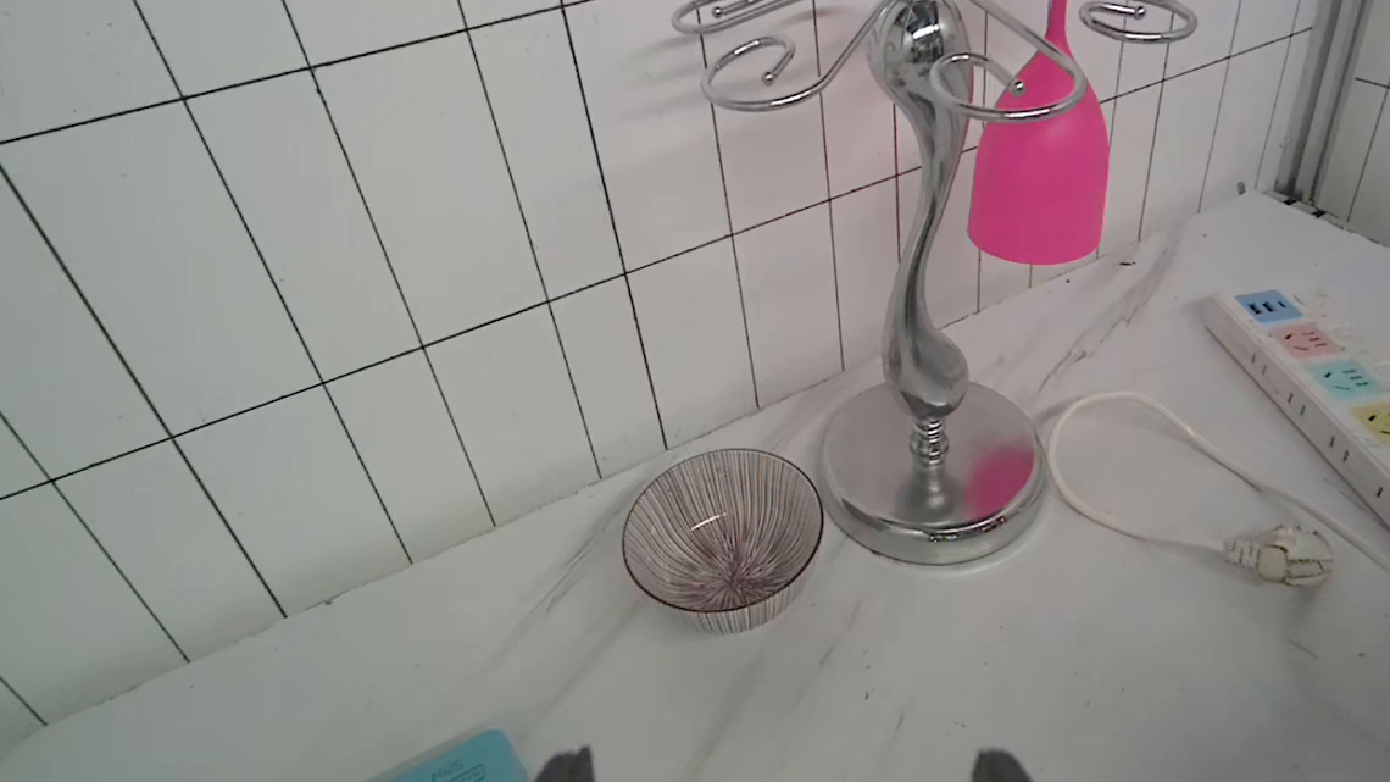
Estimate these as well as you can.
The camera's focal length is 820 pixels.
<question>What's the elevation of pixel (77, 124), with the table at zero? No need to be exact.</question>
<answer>0.29m</answer>
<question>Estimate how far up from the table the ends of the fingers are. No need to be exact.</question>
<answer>0.30m</answer>
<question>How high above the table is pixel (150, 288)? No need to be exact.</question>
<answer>0.21m</answer>
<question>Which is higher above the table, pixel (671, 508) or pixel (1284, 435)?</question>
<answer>pixel (671, 508)</answer>
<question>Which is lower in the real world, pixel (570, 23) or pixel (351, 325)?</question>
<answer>pixel (351, 325)</answer>
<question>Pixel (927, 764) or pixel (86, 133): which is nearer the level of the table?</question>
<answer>pixel (927, 764)</answer>
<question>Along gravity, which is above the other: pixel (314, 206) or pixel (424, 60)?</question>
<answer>pixel (424, 60)</answer>
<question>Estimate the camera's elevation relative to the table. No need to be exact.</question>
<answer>0.40m</answer>
